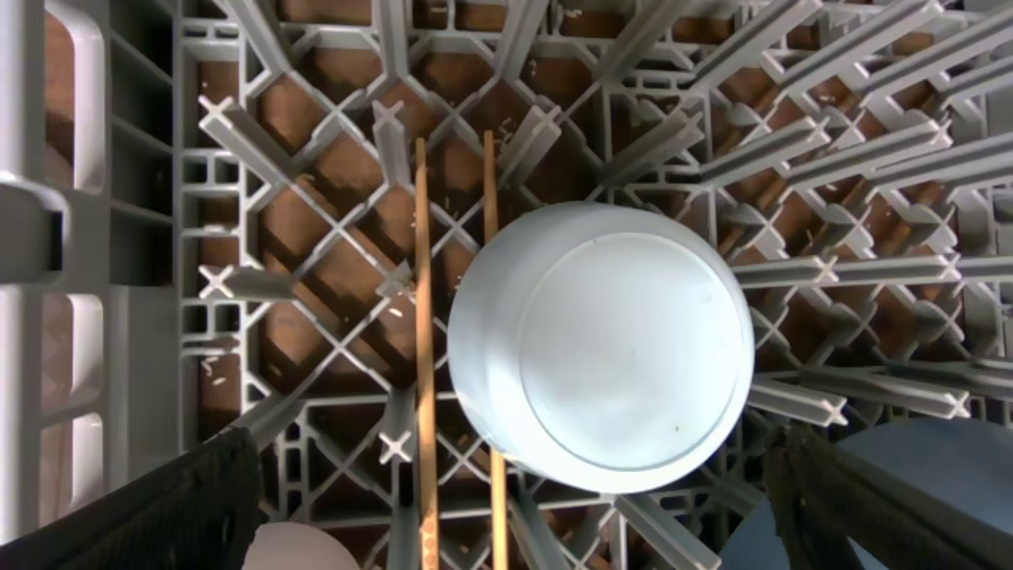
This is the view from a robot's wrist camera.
Q: distance camera the chopsticks at pixel <421, 317>
I need it in mm.
A: 233 mm from the camera.
